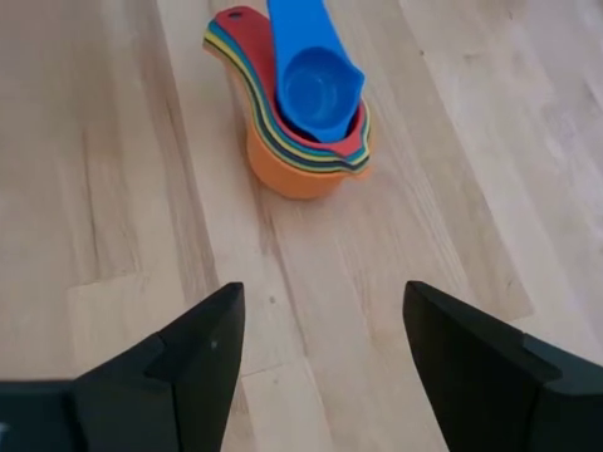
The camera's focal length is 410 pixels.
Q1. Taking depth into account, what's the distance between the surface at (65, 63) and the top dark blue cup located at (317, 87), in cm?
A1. Around 19.4 centimeters.

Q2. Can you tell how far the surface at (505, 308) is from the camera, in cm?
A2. Somewhere near 31.9 centimeters.

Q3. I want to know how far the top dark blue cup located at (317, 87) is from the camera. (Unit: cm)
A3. 25.3 centimeters from the camera.

